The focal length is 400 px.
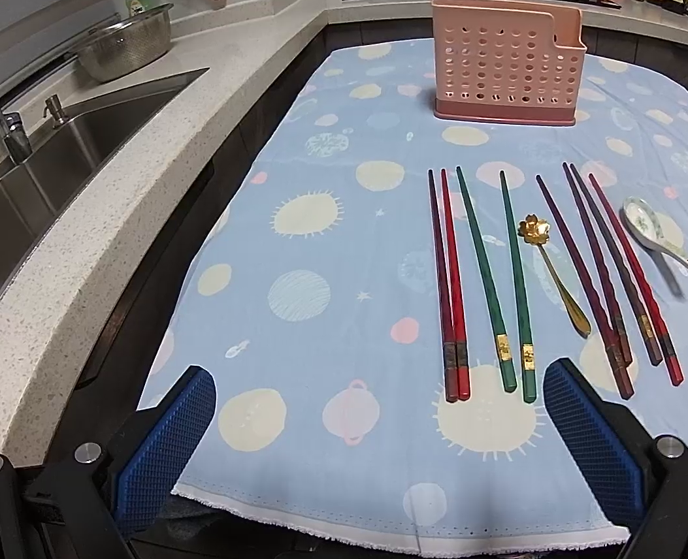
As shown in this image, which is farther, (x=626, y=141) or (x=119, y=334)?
(x=626, y=141)

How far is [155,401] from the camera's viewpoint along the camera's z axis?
26.1cm

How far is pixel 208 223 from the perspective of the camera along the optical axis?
41.8 centimetres

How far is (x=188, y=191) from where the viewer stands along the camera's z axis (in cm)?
39.4

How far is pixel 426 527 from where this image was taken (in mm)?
181

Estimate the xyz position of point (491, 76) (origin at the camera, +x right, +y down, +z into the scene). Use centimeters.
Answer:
(16.7, -23.2, 39.6)

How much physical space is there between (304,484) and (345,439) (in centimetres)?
3.7

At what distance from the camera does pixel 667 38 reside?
616 mm

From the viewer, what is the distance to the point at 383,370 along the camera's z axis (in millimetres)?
252

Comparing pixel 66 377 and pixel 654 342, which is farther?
pixel 66 377

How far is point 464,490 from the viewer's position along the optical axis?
7.54 inches

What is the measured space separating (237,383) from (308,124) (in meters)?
0.348

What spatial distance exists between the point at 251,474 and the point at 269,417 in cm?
3.9

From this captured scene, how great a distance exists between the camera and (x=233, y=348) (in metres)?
0.282

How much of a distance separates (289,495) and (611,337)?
22.9 centimetres

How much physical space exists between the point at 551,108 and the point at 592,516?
0.438 m

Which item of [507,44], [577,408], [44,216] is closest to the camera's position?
[577,408]

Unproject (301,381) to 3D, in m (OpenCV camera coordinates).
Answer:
(-0.028, 0.067, 0.256)

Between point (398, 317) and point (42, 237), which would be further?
point (42, 237)

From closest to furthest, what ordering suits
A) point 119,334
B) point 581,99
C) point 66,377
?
point 66,377 → point 119,334 → point 581,99

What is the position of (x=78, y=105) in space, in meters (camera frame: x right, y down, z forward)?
(-0.566, -0.345, 0.650)

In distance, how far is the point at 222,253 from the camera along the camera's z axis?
1.147ft
